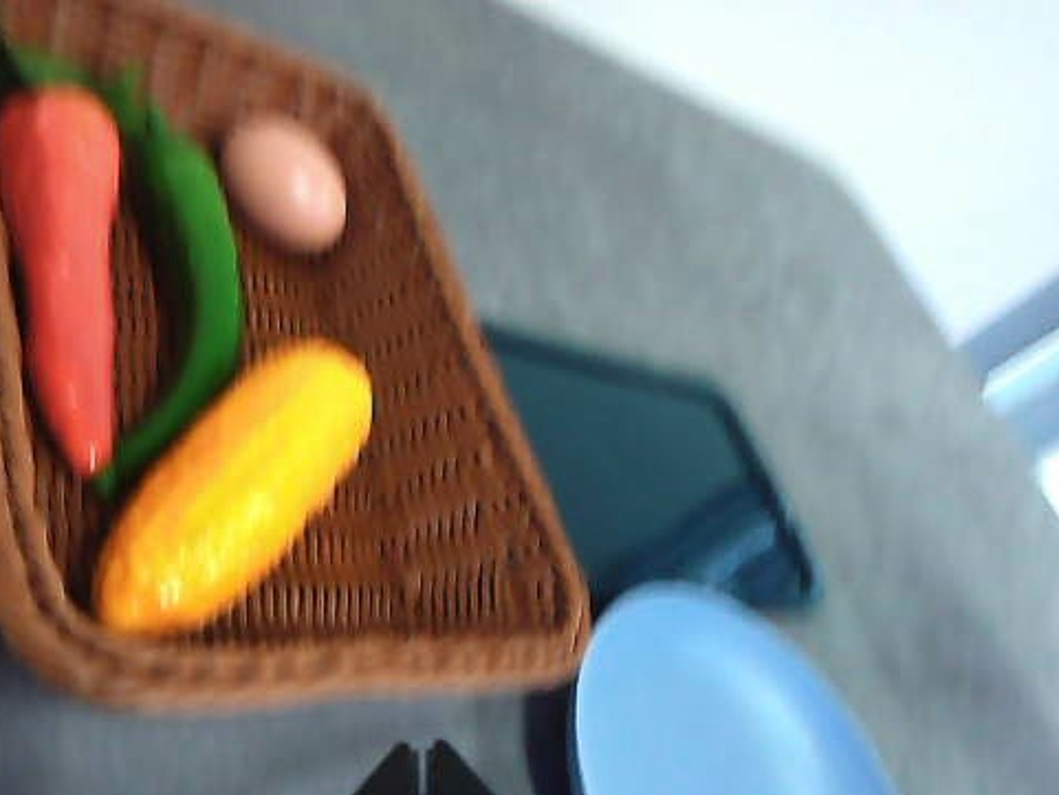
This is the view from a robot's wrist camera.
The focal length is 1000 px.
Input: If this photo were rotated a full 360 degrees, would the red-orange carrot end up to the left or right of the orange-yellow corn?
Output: Left.
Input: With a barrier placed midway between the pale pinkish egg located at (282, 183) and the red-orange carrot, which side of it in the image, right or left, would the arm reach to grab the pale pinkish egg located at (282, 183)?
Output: Right.
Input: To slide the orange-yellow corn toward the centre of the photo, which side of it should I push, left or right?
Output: Left.
